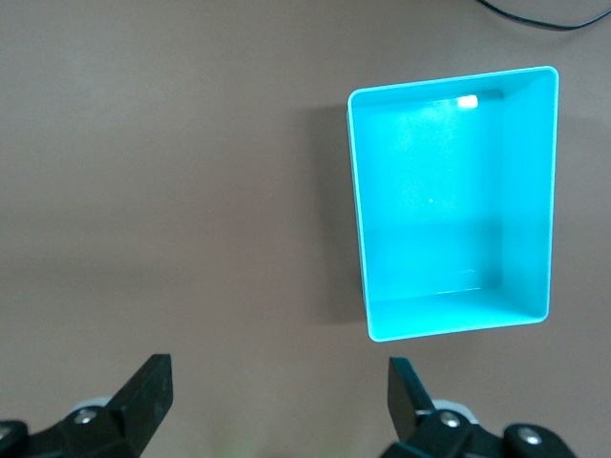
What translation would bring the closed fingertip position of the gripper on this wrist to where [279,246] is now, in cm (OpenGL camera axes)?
(-3.3, 3.5, -39.9)

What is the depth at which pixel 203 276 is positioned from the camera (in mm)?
572

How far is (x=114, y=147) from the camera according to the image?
52.4 cm

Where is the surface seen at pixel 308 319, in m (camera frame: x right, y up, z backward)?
(0.002, -0.142, -0.592)

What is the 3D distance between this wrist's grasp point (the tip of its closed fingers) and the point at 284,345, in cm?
45.8

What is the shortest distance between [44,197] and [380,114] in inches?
19.81

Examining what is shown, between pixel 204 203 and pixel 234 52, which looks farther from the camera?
pixel 204 203

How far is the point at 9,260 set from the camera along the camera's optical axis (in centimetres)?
56.0

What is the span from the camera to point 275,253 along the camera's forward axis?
0.565 m

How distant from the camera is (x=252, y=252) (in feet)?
1.852

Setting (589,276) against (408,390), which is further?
(589,276)

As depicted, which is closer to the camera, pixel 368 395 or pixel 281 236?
pixel 281 236

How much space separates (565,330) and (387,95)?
49.0cm

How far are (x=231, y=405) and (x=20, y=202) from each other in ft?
1.505

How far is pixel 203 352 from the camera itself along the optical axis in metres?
0.603

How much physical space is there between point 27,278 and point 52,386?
19.4cm

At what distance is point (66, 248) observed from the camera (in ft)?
1.829

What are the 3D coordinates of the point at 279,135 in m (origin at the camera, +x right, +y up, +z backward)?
(-0.040, 0.134, -0.524)

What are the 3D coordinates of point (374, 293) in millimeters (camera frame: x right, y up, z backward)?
(105, -99, -583)

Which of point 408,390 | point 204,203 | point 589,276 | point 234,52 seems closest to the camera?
point 408,390

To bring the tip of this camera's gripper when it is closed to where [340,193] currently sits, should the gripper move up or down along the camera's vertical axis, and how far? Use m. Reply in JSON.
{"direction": "up", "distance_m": 0.115}

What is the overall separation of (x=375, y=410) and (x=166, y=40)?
661mm

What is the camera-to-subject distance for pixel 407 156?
53.2cm

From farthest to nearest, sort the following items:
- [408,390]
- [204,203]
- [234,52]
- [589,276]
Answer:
[589,276] > [204,203] > [234,52] > [408,390]

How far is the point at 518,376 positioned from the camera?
2.048ft

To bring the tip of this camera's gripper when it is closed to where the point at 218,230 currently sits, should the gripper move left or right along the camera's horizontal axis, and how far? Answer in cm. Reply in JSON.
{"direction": "left", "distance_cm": 12.4}

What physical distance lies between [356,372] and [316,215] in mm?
277
